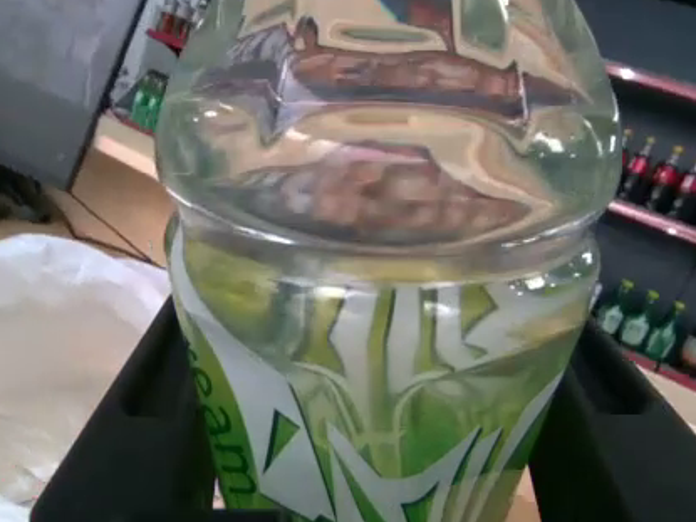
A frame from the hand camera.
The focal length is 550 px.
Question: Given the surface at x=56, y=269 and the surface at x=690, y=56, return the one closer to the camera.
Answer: It looks like the surface at x=56, y=269 is nearer.

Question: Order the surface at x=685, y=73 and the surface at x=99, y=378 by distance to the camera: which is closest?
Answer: The surface at x=99, y=378 is closer to the camera.

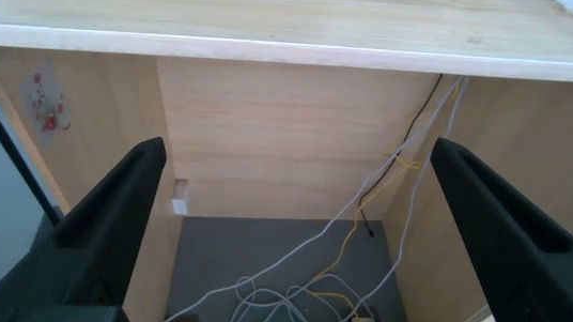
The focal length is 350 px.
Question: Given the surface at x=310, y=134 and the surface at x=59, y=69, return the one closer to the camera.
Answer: It looks like the surface at x=59, y=69 is nearer.

